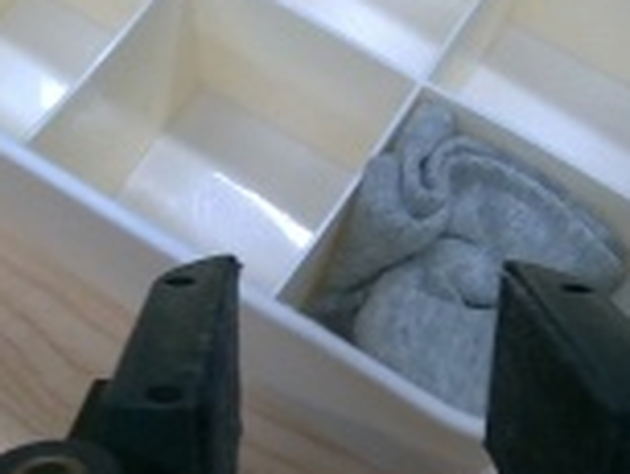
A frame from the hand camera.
Input: How distant is the spot at pixel (x=520, y=298) from the grey rolled sock at (x=430, y=232) (inches)?
Output: 3 inches
Input: In this picture, how far from the camera is the grey rolled sock at (x=430, y=232) (inches)?
Output: 7 inches
Input: distance camera the spot at pixel (x=228, y=63)
Measure in inches.
Output: 9 inches
Input: How far back from the lens is the spot at pixel (x=586, y=294) (inches)?
Output: 4 inches
Input: ok so the spot at pixel (x=2, y=397) and the spot at pixel (x=520, y=298), which one is further away from the camera in this shot
Output: the spot at pixel (x=2, y=397)
Input: What is the direct line distance between the spot at pixel (x=76, y=121) and the spot at pixel (x=2, y=397) (inches)?
Output: 3 inches
Input: Say the depth of the spot at pixel (x=290, y=410). Measure in inches.
Output: 8 inches
Input: How far is the spot at pixel (x=562, y=39) from where the picture was taken (inches)?
Output: 10 inches
